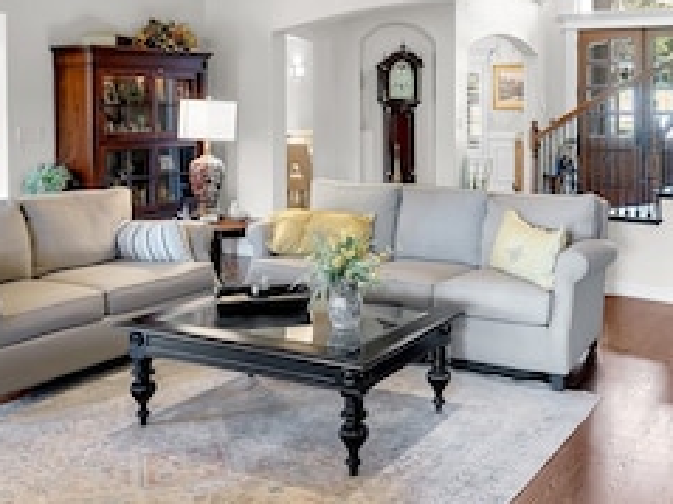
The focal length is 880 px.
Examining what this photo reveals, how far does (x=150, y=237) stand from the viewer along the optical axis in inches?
218

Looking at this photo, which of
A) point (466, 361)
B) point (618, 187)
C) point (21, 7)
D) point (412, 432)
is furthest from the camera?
point (618, 187)

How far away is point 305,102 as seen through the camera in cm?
1091

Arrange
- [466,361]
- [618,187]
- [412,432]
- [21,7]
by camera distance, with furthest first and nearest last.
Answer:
[618,187] → [21,7] → [466,361] → [412,432]

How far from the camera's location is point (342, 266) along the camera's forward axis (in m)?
3.87

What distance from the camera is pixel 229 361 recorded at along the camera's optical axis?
3.89m

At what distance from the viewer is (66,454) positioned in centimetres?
390

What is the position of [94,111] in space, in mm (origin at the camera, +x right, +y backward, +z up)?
(-1868, -6999, 1127)

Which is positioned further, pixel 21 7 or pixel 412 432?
pixel 21 7

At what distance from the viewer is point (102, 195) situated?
18.8 feet

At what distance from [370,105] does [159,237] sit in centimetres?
539

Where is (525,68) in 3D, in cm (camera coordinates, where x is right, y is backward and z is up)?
(248, -1108, 240)

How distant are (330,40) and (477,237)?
564 cm

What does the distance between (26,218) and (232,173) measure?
3.37 m

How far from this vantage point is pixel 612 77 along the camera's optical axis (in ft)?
35.3

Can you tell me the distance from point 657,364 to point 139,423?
9.24ft

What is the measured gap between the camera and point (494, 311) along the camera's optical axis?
15.3 ft

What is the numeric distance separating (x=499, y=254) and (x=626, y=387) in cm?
99

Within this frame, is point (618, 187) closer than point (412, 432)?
No

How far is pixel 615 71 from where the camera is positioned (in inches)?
422

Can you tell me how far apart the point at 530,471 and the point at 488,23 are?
7.37m

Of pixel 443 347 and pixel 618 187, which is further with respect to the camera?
pixel 618 187

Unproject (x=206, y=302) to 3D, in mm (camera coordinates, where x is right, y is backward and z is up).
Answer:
(-639, -4619, -237)
